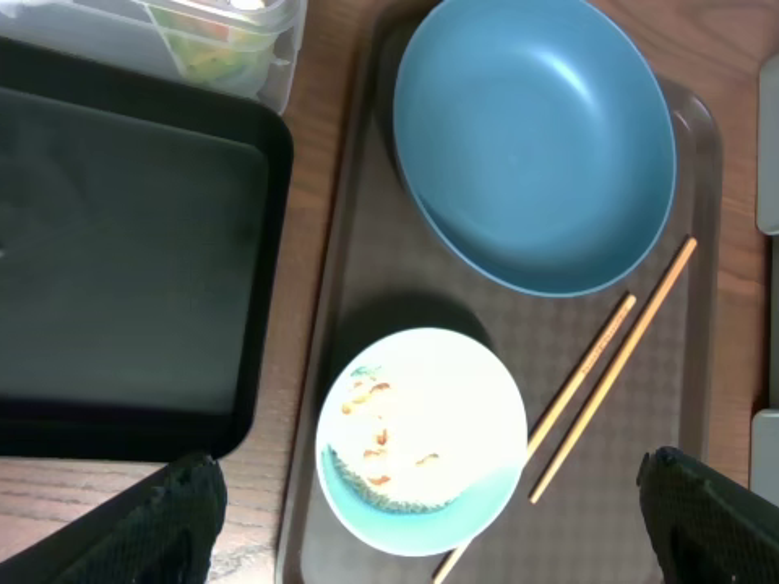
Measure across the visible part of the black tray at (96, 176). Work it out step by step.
Real span ≈ 19.2 cm
Edge pixels: (85, 458), (99, 66)
Span in pixels = √((99 - 85)² + (458 - 66)²) = 392 px
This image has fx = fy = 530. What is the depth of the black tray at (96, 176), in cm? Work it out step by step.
Distance = focal length × real span / span in pixels = 530 × 19.2 / 392 = 26.0 cm
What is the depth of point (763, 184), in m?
0.456
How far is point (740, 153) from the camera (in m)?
0.457
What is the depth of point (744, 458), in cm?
42.4
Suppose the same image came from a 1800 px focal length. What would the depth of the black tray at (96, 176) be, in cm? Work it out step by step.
Distance = focal length × real span / span in pixels = 1800 × 19.2 / 392 = 88.2 cm
